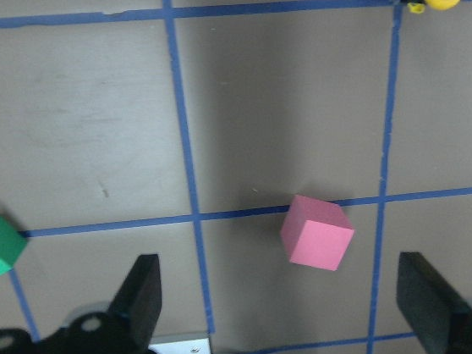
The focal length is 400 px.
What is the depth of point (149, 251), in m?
0.50
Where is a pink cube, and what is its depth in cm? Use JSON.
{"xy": [317, 232], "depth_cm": 44.3}
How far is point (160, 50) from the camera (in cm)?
40.7
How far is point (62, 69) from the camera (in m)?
0.41
